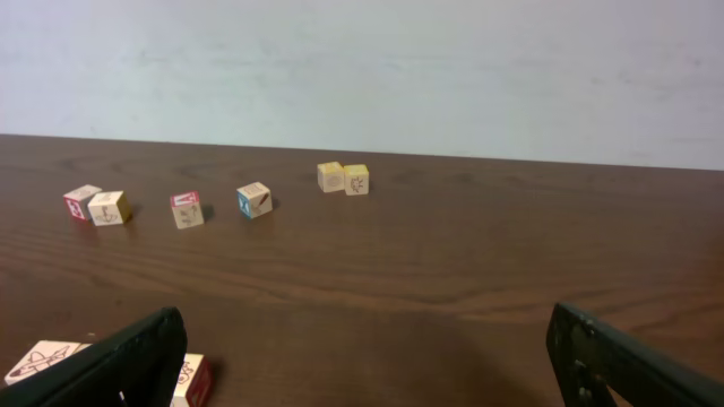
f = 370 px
> From the camera, which is not to the right of the other, the red-faced cube located at [79, 197] or the blue-faced cube located at [255, 193]? Return JSON.
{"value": "the red-faced cube"}
> Which direction, right or left, should a viewer glance to move from the red-faced cube located at [79, 197] over to the blue-faced cube located at [255, 193] in this picture? Return JSON.
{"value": "right"}
